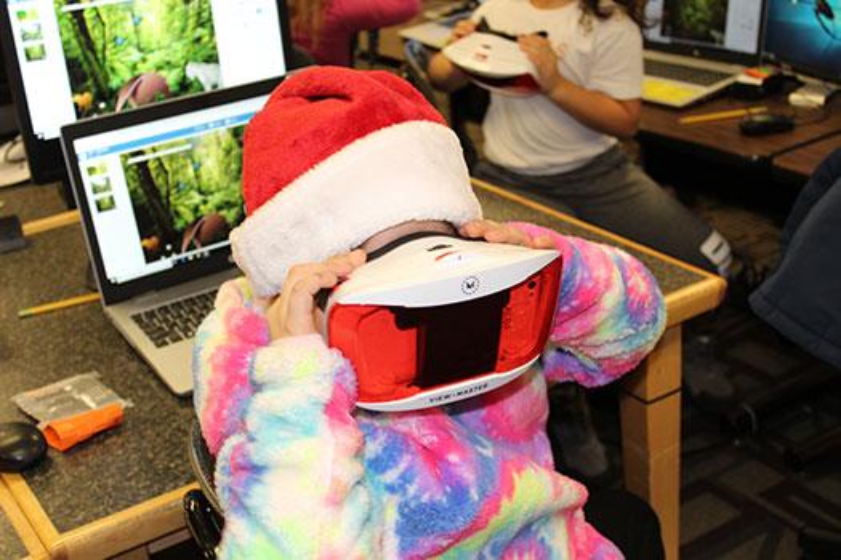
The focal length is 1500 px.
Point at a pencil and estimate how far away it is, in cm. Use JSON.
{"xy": [721, 116], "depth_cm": 235.1}
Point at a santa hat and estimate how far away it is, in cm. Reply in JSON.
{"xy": [343, 170], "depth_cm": 123.1}
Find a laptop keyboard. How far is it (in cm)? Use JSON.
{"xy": [175, 319], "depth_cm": 167.5}
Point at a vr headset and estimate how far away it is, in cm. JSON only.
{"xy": [442, 319], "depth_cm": 118.3}
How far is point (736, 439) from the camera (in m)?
2.355
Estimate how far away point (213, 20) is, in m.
1.883
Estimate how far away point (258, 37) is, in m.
1.920
